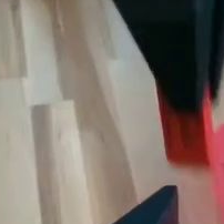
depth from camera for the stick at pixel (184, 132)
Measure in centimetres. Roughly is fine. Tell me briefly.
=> The range from the camera to the stick at pixel (184, 132) is 15 centimetres.
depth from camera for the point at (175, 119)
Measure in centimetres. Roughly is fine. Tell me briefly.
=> The range from the camera to the point at (175, 119) is 15 centimetres.
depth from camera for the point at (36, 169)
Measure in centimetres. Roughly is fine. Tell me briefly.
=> The range from the camera to the point at (36, 169) is 37 centimetres.
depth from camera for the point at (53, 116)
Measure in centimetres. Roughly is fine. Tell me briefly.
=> The range from the camera to the point at (53, 116) is 41 centimetres.
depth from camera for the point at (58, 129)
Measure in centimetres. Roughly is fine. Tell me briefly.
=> The range from the camera to the point at (58, 129) is 40 centimetres.
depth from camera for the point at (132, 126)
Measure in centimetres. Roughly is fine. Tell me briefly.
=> The range from the camera to the point at (132, 126) is 39 centimetres.
